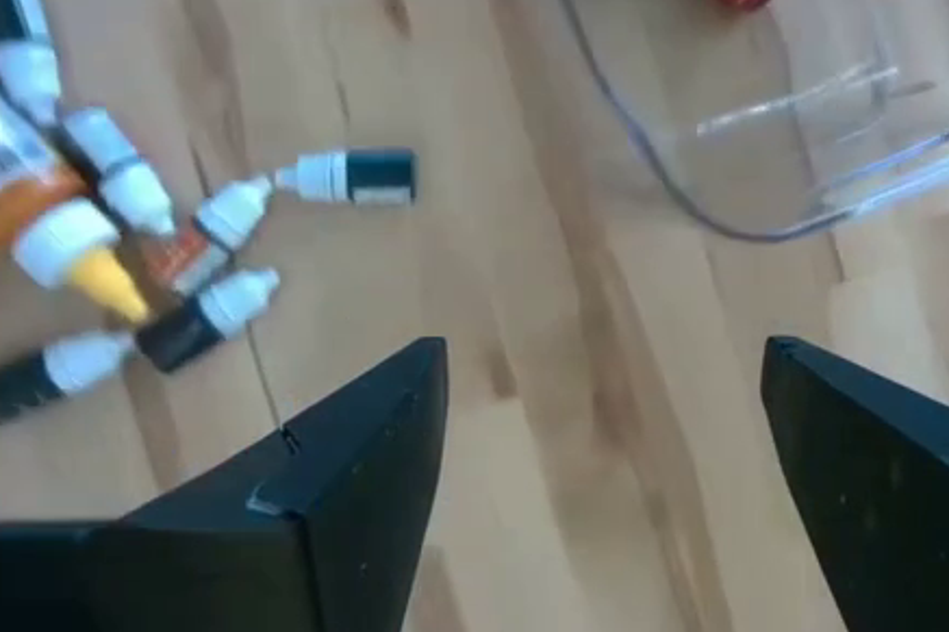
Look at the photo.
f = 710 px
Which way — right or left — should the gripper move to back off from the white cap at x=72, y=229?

Right.

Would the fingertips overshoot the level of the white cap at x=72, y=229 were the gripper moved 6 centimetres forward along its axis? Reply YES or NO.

NO.

